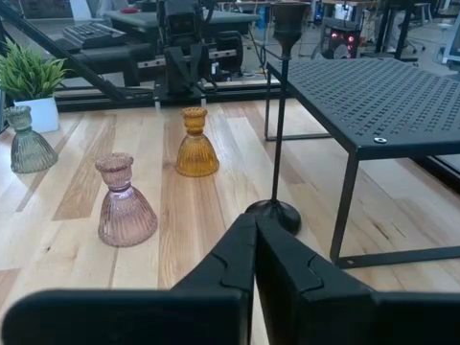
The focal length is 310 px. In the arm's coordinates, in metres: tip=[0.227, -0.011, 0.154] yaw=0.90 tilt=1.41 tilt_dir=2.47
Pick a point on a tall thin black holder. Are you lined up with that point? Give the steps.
Tall thin black holder: pixel (278, 207)
Spot straight below the gripper: below the image
Error right in the image: about 0.049 m
Error up in the image: about 0.206 m
Image right, in the arm's axes = (cos(yaw), sin(yaw)) = (cos(0.90), sin(0.90)) = (0.622, 0.783)
Image up, in the arm's axes = (-sin(yaw), cos(yaw)) = (-0.783, 0.622)
Move = error right * image right + error up * image up = 0.049 * (0.622, 0.783) + 0.206 * (-0.783, 0.622) = (-0.131, 0.166) m
New position = tip + move = (0.227, -0.011) + (-0.131, 0.166) = (0.096, 0.155) m
Distance to move = sqrt((-0.131)^2 + 0.166^2) = 0.211 m
Lined up (within 0.02 m)? 0.211 >= 0.02, so no
